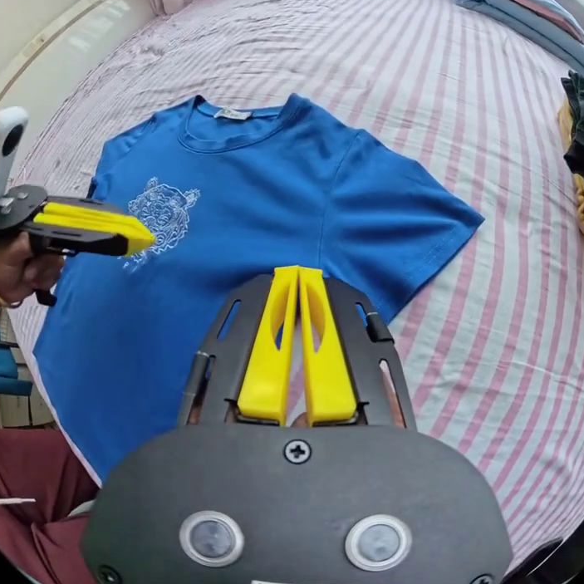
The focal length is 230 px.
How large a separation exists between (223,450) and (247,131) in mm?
326

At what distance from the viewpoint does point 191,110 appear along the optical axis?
0.974 feet

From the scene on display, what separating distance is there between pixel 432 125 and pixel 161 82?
0.613 metres

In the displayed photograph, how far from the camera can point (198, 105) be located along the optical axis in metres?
0.302

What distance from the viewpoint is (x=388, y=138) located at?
22.0 cm

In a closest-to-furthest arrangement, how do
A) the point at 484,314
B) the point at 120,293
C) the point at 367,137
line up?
the point at 484,314
the point at 367,137
the point at 120,293

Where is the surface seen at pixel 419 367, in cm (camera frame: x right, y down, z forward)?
(10.8, 6.6, 17.5)

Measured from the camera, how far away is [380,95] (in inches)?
9.13

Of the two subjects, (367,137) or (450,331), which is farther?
(367,137)

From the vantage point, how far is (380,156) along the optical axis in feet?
0.698

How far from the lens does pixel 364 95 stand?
9.33 inches

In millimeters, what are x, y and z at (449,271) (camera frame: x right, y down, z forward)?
(141, -17, 181)

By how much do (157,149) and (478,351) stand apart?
49.8 centimetres

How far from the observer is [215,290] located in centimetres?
22.7

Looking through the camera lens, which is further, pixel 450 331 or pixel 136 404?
pixel 136 404

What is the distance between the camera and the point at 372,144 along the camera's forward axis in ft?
0.711

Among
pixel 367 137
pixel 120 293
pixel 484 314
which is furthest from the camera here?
pixel 120 293

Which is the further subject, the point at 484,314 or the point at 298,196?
the point at 298,196

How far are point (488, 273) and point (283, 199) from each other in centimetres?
21.7

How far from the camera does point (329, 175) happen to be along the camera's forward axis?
22.0 centimetres

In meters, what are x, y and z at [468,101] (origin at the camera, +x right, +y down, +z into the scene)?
(0.255, -0.267, 0.202)

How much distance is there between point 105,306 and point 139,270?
0.083m

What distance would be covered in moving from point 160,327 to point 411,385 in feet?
0.837
